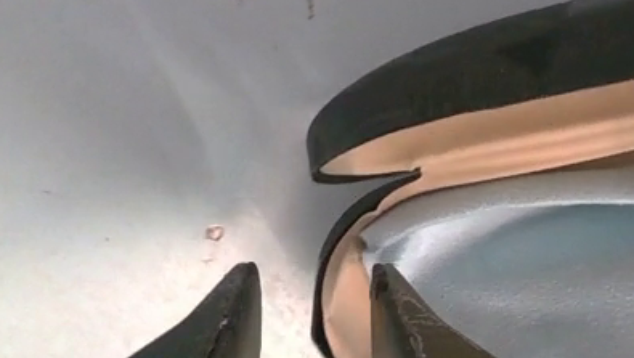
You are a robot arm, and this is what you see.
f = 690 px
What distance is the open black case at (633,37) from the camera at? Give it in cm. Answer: Roughly 9.4 centimeters.
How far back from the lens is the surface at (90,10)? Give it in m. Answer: 0.142 meters or so.
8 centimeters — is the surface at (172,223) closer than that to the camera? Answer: no
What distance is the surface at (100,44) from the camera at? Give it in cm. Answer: That's 14.5 centimeters.
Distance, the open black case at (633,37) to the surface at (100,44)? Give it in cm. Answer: Estimated: 10.2 centimeters.
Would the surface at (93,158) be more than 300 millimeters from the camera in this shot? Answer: no
